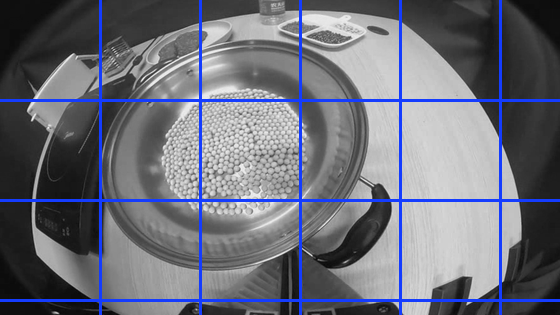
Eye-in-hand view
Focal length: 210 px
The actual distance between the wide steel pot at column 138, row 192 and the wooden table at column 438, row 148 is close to 13.9 inches.
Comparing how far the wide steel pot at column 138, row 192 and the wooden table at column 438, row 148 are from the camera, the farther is the wooden table.
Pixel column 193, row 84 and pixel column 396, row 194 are 11.1 inches apart.
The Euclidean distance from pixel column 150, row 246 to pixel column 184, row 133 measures 6.0 inches.
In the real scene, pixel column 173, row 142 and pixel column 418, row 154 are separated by 11.4 inches, point to point.
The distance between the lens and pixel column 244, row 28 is 16.0 inches.
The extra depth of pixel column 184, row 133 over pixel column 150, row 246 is 4.2 inches.
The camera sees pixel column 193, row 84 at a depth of 9.1 inches.
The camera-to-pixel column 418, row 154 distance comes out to 8.1 inches.
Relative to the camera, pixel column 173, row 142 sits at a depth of 8.6 inches.
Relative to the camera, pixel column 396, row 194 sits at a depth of 7.3 inches.
